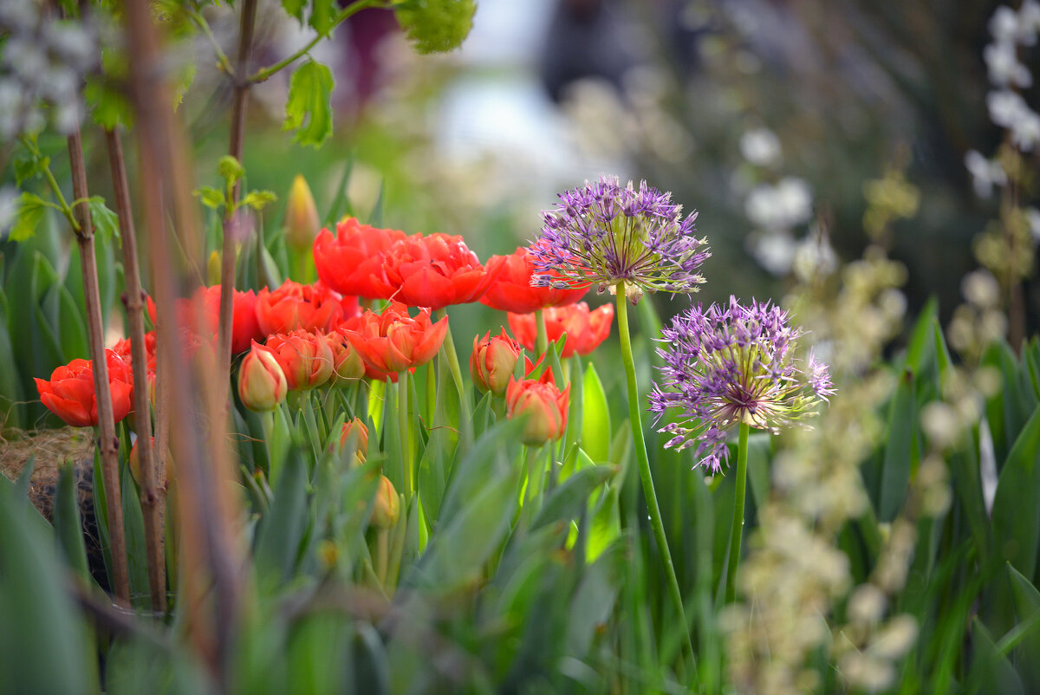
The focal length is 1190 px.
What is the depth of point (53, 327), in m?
0.900
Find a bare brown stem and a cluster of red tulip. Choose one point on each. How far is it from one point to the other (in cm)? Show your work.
Bare brown stem: pixel (139, 379), depth ≈ 62.2 cm
Cluster of red tulip: pixel (368, 339), depth ≈ 65.7 cm
Offset across the image ≈ 11.8 cm
Depth offset = 65.7 - 62.2 = 3.5 cm
Straight-line distance = sqrt(offset across the image^2 + depth offset^2) = sqrt(11.8^2 + 3.5^2) = 12.3 cm
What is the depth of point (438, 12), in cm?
62.2
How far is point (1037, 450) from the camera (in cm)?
78.5
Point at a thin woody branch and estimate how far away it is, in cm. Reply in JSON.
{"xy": [100, 374], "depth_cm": 62.4}
